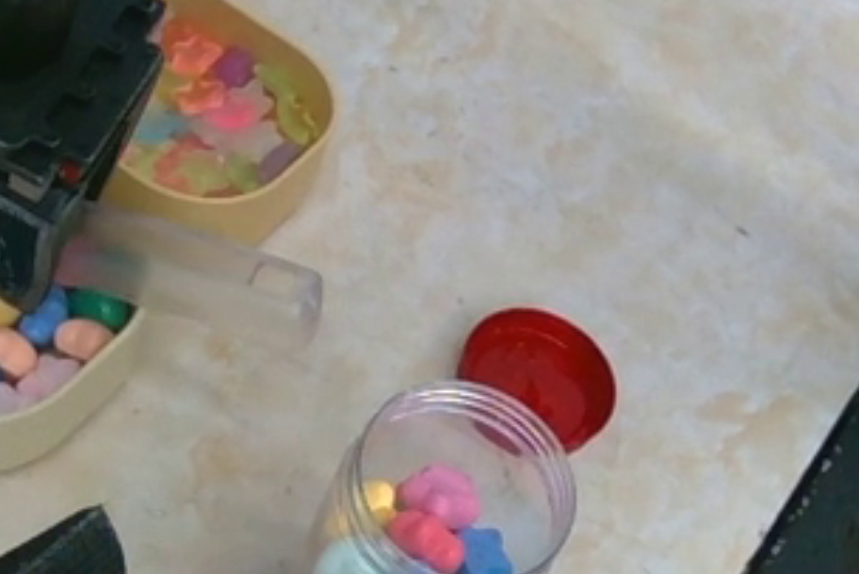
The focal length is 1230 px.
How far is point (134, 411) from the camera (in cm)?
43.7
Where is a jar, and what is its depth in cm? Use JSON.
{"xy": [445, 521], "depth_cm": 35.7}
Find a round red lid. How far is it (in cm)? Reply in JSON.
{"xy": [529, 354], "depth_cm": 50.1}
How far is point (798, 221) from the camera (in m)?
0.606
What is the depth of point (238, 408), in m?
0.450
